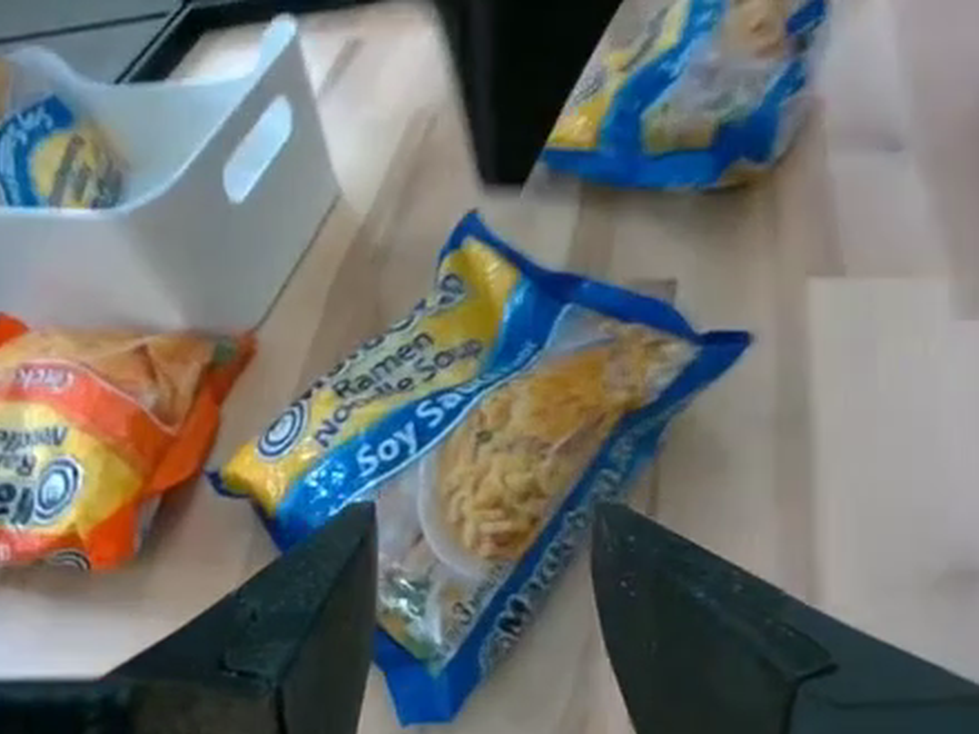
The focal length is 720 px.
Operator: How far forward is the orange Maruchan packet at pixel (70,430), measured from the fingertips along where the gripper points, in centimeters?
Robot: Around 13.6 centimeters forward.
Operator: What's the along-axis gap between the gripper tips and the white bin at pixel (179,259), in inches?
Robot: About 7.0 inches, forward only.
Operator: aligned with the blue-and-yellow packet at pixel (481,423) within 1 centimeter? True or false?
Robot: False
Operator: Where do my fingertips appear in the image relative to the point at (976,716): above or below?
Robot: In the image, the fingertips are above the point at (976,716).
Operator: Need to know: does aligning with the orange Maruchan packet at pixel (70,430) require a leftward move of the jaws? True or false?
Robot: True
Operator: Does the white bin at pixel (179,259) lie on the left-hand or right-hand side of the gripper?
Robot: Left!
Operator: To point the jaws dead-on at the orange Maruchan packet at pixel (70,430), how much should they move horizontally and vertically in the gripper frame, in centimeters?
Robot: The gripper should go 13.3 centimeters left and 3.8 centimeters down.
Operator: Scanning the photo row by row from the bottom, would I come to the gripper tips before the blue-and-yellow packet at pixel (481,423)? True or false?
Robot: True.
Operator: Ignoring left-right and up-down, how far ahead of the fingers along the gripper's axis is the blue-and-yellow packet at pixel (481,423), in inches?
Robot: About 3.7 inches.
